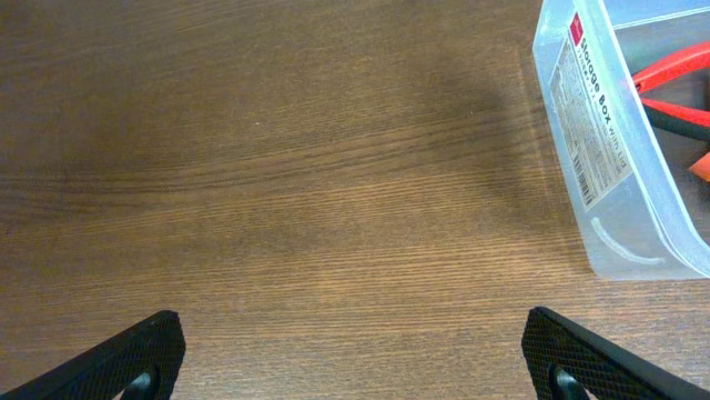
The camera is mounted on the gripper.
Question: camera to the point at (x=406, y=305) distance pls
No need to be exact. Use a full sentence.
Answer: The point at (x=406, y=305) lies at roughly 8 inches from the camera.

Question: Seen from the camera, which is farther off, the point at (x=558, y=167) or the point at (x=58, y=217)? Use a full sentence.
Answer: Seen from the camera, of the point at (x=558, y=167) and the point at (x=58, y=217) the further one is the point at (x=58, y=217).

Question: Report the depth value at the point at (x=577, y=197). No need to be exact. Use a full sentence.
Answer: From the viewpoint of this photo, the point at (x=577, y=197) is 8 inches away.

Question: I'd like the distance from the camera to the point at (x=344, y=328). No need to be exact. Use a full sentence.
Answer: Relative to the camera, the point at (x=344, y=328) sits at a depth of 9 inches.

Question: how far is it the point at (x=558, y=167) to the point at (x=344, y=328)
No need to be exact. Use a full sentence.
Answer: The actual distance between the point at (x=558, y=167) and the point at (x=344, y=328) is close to 6 inches.

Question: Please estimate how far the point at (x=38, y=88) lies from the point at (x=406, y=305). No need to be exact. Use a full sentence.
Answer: The distance from the point at (x=38, y=88) to the point at (x=406, y=305) is 16 inches.

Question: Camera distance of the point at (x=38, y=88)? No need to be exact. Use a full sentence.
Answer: The camera sees the point at (x=38, y=88) at a depth of 14 inches.

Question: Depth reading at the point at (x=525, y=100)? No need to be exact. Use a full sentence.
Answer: The picture puts the point at (x=525, y=100) at a depth of 9 inches.

